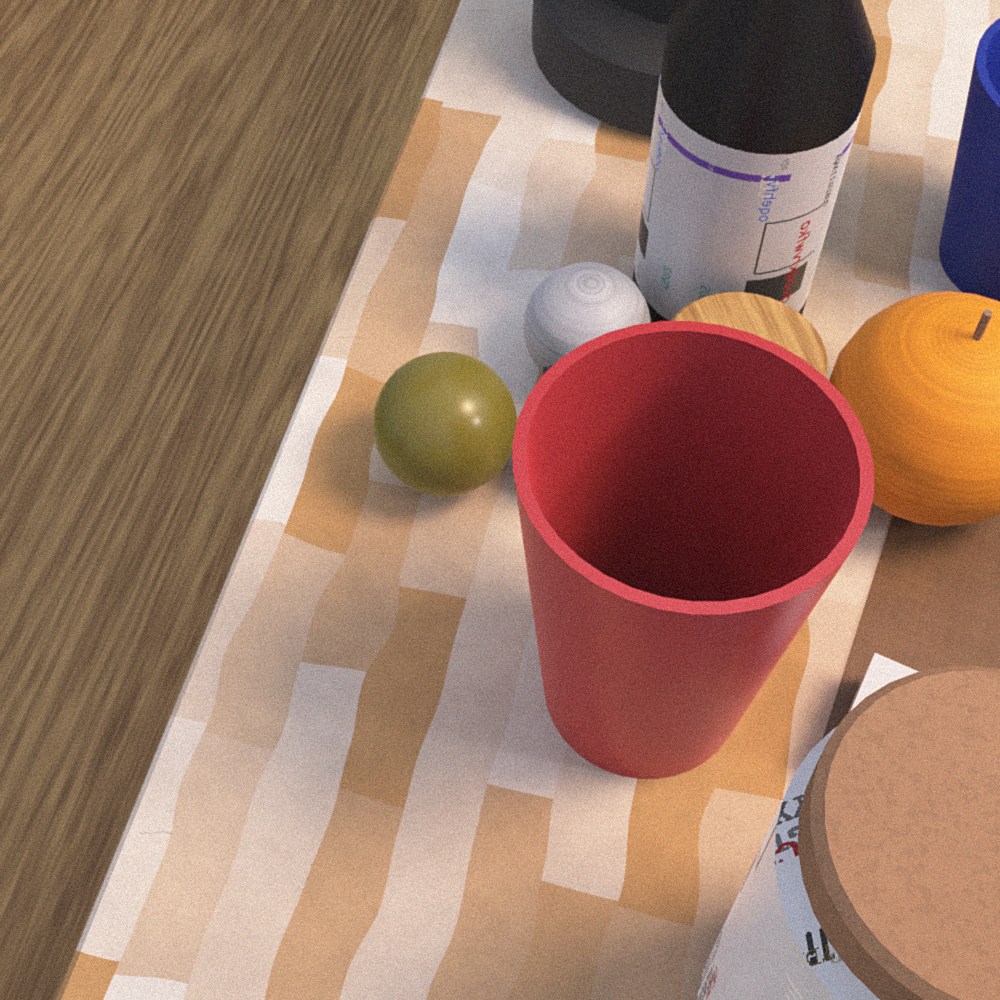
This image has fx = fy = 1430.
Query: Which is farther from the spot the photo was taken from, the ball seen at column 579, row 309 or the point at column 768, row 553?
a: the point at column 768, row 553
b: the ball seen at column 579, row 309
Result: b
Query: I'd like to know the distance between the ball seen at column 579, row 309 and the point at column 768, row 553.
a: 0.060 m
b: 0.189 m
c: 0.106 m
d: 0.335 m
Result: c
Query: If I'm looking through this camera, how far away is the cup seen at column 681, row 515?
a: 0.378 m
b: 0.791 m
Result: a
